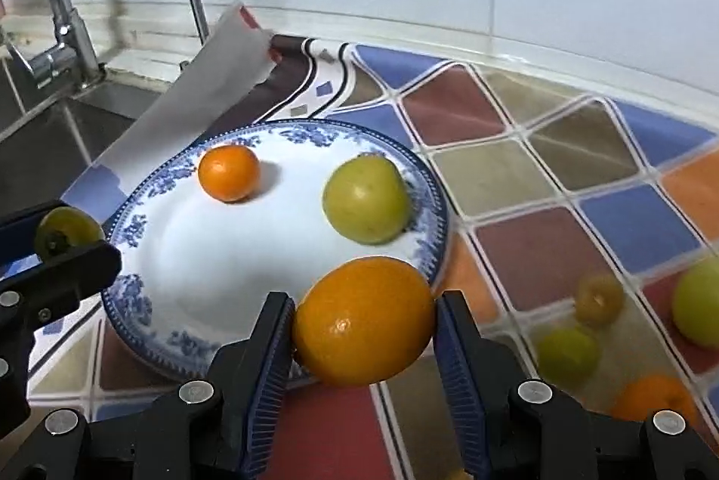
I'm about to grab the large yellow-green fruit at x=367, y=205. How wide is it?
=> 46 millimeters or so.
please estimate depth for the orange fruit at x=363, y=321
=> I'd say 106 millimeters.
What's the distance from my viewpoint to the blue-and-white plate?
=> Approximately 273 millimeters.
